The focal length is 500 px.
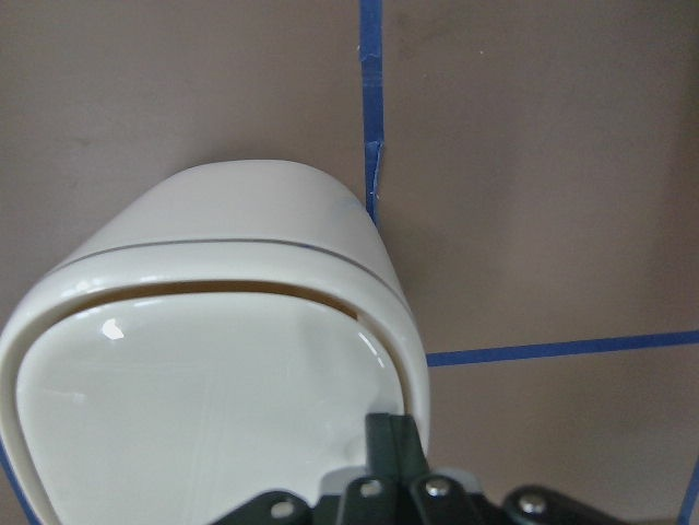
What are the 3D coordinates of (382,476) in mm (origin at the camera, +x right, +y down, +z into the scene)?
(6, 51, 118)

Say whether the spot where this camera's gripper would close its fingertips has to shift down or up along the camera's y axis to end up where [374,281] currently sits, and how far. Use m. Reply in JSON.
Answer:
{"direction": "up", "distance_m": 0.054}

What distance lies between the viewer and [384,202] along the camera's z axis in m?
0.266

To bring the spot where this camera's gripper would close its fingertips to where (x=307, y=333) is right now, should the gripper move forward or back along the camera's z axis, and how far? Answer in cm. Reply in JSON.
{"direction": "back", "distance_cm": 2.4}

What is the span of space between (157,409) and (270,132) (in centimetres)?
14.7

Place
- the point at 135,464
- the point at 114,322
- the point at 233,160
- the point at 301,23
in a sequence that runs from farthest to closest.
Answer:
the point at 233,160 > the point at 301,23 > the point at 135,464 > the point at 114,322

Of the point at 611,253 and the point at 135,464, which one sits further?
the point at 611,253

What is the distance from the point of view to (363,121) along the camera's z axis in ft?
0.810

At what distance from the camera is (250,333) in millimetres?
135

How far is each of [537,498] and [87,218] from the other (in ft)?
0.796

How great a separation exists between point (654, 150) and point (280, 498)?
25.8 cm

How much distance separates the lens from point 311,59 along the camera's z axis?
0.764ft

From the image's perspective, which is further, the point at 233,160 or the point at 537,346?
the point at 537,346

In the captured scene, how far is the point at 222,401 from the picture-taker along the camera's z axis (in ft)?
0.472

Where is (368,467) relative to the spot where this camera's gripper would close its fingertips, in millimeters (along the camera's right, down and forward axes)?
(-8, -8, -33)

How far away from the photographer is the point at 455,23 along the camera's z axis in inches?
9.09

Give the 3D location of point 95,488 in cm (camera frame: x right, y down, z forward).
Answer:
(-8.0, 7.0, 15.3)

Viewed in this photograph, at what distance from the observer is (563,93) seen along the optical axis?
0.814ft

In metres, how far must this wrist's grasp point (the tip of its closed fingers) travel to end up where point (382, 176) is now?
0.143

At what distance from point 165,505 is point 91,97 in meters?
0.181

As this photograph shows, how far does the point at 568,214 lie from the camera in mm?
276

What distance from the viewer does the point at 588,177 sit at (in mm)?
268

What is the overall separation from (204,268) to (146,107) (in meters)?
0.145

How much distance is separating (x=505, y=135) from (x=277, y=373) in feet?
0.580

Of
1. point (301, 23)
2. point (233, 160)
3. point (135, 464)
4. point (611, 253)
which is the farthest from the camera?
point (611, 253)

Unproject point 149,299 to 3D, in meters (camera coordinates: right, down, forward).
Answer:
(-0.053, 0.010, 0.129)
